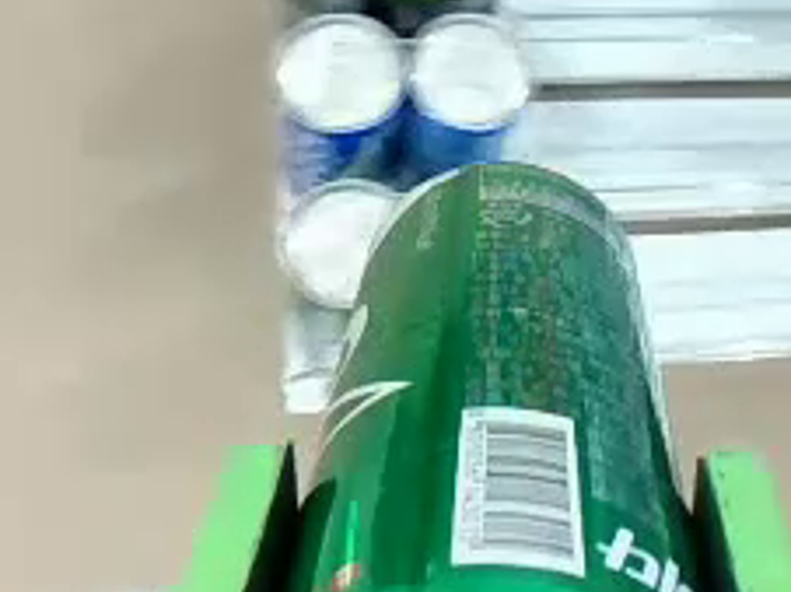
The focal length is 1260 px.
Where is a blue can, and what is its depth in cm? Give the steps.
Position in the image: (467, 75)
Endpoints: (411, 98), (526, 98)
Size in the image = 526 − 411 = 115 px
Physical size ≈ 4.8 cm
Distance = focal length × physical size / size in the image = 1260 × 4.8 / 115 = 52.6 cm
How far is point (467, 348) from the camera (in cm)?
15.7
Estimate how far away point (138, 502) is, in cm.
58.9
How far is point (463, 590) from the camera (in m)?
0.111
